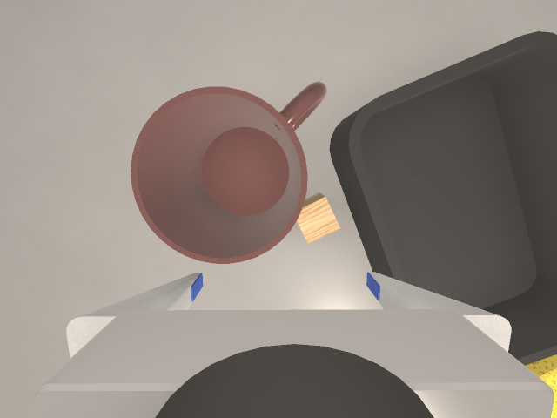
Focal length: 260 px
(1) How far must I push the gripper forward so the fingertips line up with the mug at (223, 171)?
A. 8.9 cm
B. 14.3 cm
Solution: A
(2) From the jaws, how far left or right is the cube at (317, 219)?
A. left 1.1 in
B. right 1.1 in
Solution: B
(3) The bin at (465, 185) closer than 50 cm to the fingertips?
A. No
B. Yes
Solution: B
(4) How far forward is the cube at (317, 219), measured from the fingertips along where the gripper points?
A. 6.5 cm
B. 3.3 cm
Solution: A
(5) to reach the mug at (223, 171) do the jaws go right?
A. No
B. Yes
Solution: A
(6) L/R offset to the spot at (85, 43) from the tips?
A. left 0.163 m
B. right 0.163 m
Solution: A
